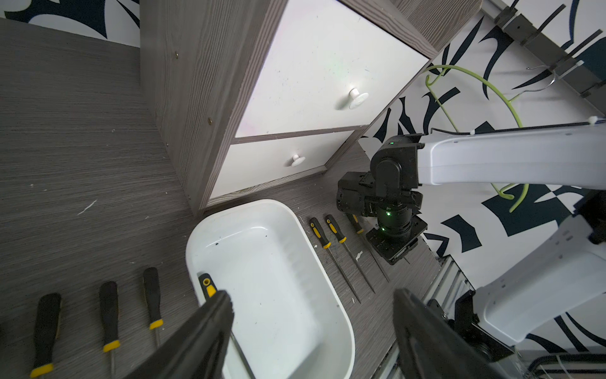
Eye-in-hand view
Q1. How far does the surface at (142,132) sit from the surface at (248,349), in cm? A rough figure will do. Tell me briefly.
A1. It's about 35 cm.

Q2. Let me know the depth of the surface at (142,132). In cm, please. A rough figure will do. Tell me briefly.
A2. Its depth is about 35 cm.

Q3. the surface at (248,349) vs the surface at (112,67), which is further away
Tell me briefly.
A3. The surface at (112,67) is the more distant one.

